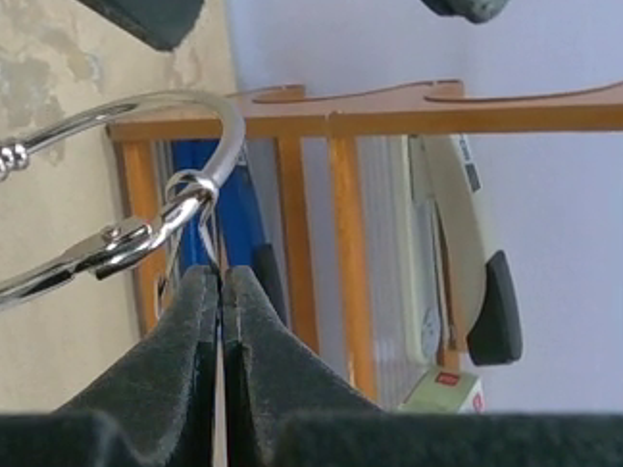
Guess how far the spot at pixel (552, 408) is from the lens. I need it in centimeters. Format: JSON Answer: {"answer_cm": 57.7}
The spot at pixel (516, 406) is how far from the camera (centimeters)? Format: JSON Answer: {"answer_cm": 58.7}
What's the spatial distance between the spot at pixel (456, 389) and the spot at pixel (266, 145) (centimeters)? Format: JSON Answer: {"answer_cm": 23.0}
Please verify whether the lens is less than 20 cm from the spot at pixel (456, 389). Format: JSON Answer: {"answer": false}
Could you check which is nearer to the camera, the spot at pixel (356, 158) or the spot at pixel (247, 193)? Format: JSON Answer: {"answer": "spot at pixel (356, 158)"}
Tell me whether the spot at pixel (266, 145) is closer to the camera than the spot at pixel (118, 4). Format: JSON Answer: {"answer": false}
What is the true 3D distance from the spot at pixel (247, 193) to the spot at pixel (118, 4) (centimeters)? Format: JSON Answer: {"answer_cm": 37.7}
